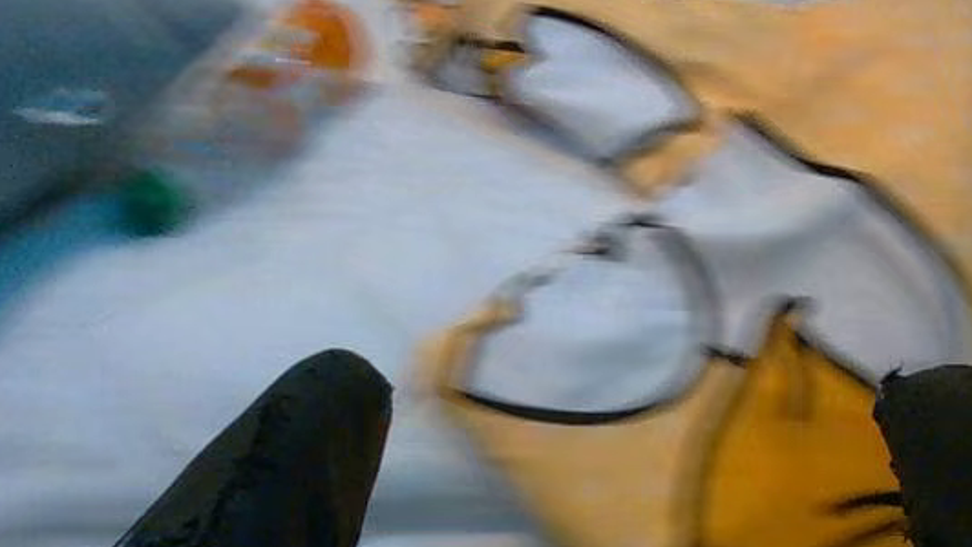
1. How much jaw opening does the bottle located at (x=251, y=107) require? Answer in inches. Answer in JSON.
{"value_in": 2.6}
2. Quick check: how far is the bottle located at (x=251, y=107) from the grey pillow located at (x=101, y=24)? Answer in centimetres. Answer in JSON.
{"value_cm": 7.6}
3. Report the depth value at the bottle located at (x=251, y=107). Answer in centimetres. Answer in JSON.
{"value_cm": 38.1}
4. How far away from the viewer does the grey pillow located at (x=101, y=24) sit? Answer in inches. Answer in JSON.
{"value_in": 12.4}
